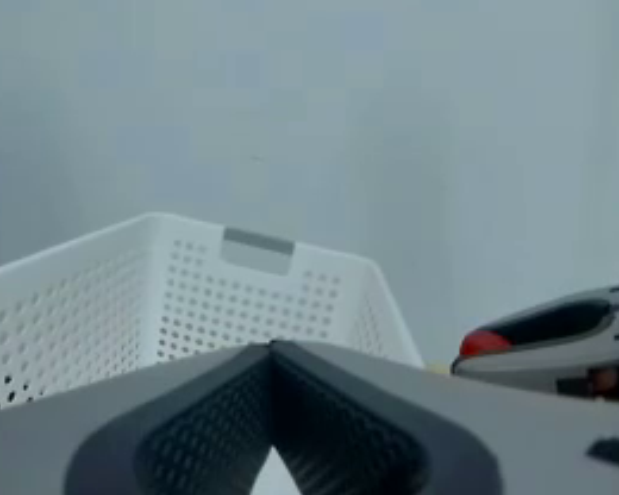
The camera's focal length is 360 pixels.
Q1. Say the depth of the spot at pixel x=65, y=110. Answer in millimetres. Roughly is fine.
A1. about 779 mm

Q2. The spot at pixel x=339, y=8 vs the spot at pixel x=513, y=260: is the first one farther from the camera?
A2. nope

Q3. Camera distance of the spot at pixel x=182, y=212? Answer in millimetres. Roughly is fine.
A3. about 856 mm

Q4. What is the distance between the spot at pixel x=182, y=212 and the spot at pixel x=65, y=110, measured point to point? Answer in millimetres. Roughly is fine.
A4. about 434 mm

Q5. Range to the spot at pixel x=505, y=124? Answer in millimetres. Roughly is fine.
A5. about 823 mm

Q6. How distant is the spot at pixel x=286, y=146 from the spot at pixel x=158, y=191? Answer in millimetres. Roughly is fine.
A6. about 343 mm

